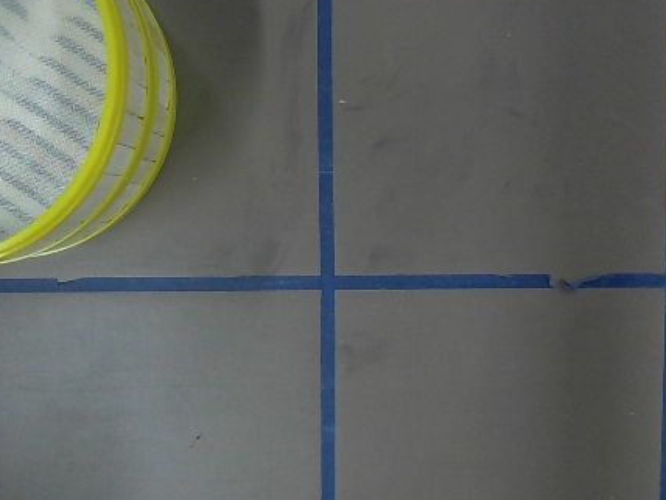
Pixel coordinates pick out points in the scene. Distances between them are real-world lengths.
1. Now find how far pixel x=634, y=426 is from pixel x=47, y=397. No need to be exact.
41 centimetres.
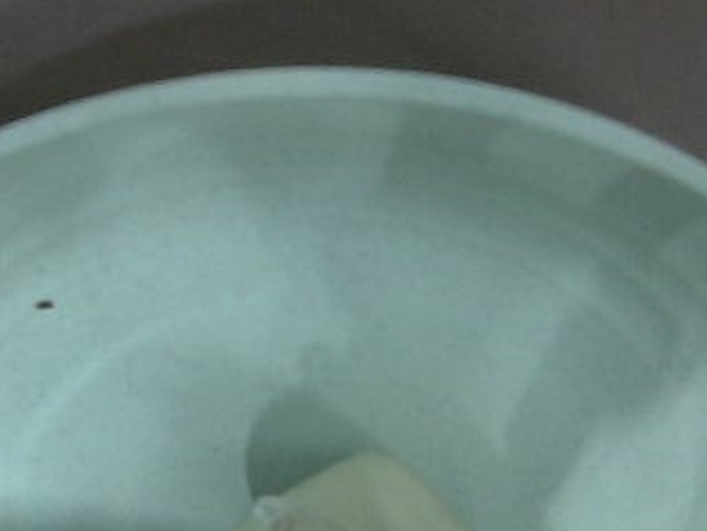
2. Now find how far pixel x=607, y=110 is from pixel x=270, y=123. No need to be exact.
5 centimetres.
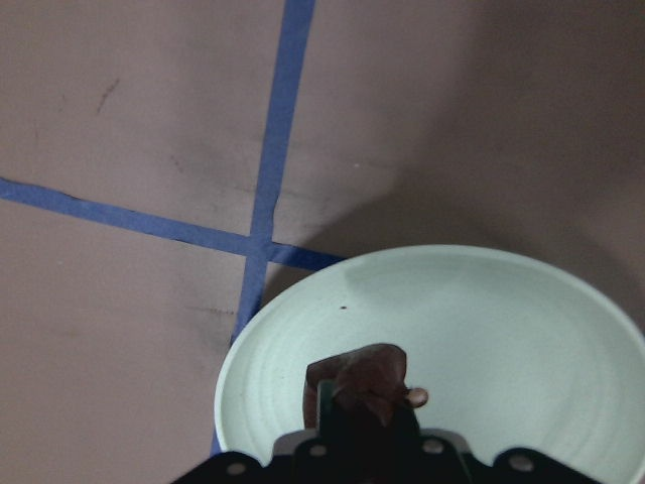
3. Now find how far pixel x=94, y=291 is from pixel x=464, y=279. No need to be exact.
18 centimetres.
